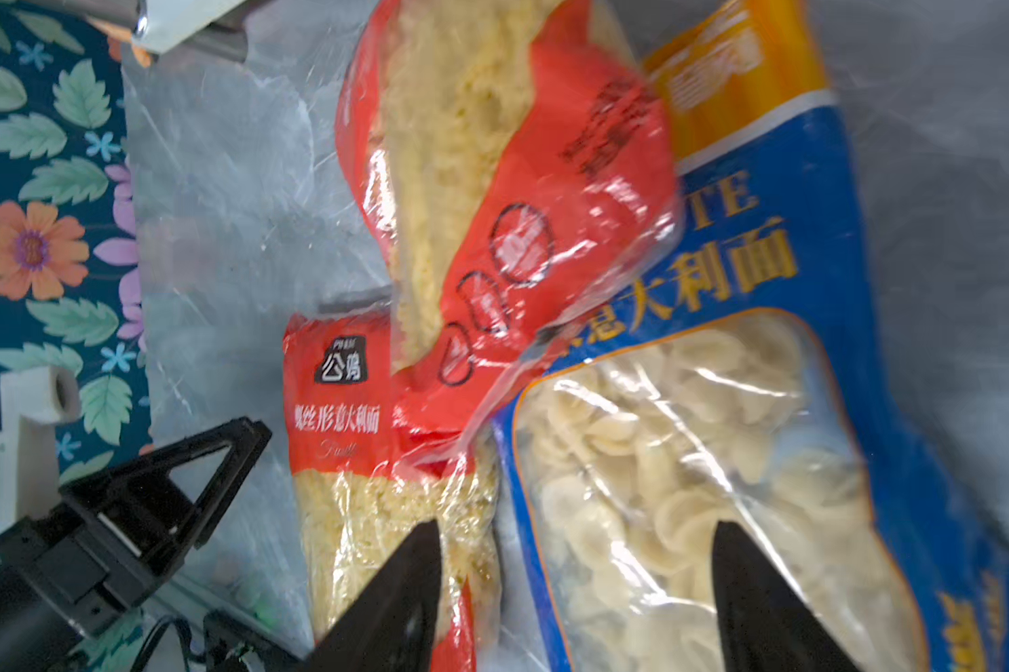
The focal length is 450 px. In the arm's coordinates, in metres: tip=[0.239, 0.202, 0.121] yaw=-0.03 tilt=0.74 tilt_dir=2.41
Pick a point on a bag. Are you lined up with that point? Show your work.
Bag: pixel (712, 409)
Spot straight below the gripper: (567, 543)
Error right in the image ≈ 0.014 m
Error up in the image ≈ 0.015 m
Image right, in the arm's axes = (cos(yaw), sin(yaw)) = (cos(-0.03), sin(-0.03)) = (1.000, -0.030)
Image up, in the arm's axes = (-sin(yaw), cos(yaw)) = (0.030, 1.000)
Move = error right × image right + error up × image up = 0.014 × (1.000, -0.030) + 0.015 × (0.030, 1.000) = (0.014, 0.015) m
Goal = tip + move = (0.239, 0.202) + (0.014, 0.015) = (0.253, 0.217) m
Length of the move = √(0.014² + 0.015²) = 0.021 m
Lined up (within 0.02 m)? 0.021 ≥ 0.02, so no
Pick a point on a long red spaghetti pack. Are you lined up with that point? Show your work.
Long red spaghetti pack: pixel (503, 130)
Spot straight below the gripper: (567, 543)
Error right in the image ≈ -0.040 m
Error up in the image ≈ 0.093 m
Image right, in the arm's axes = (cos(yaw), sin(yaw)) = (cos(-0.03), sin(-0.03)) = (1.000, -0.030)
Image up, in the arm's axes = (-sin(yaw), cos(yaw)) = (0.030, 1.000)
Move = error right × image right + error up × image up = -0.040 × (1.000, -0.030) + 0.093 × (0.030, 1.000) = (-0.037, 0.094) m
Goal = tip + move = (0.239, 0.202) + (-0.037, 0.094) = (0.202, 0.296) m
Length of the move = √((-0.037)² + 0.094²) = 0.101 m
Lined up (within 0.02 m)? 0.101 ≥ 0.02, so no
